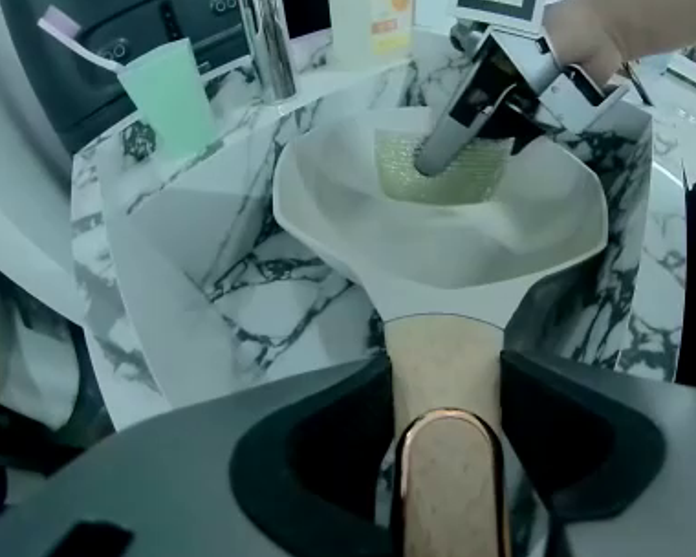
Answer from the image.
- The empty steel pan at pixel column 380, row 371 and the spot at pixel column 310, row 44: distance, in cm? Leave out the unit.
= no empty steel pan visible
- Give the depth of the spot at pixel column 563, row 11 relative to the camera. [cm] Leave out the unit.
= 9.3
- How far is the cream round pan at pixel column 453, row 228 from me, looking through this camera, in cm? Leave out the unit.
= 29.6
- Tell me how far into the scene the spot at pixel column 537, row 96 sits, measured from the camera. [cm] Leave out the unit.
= 13.6
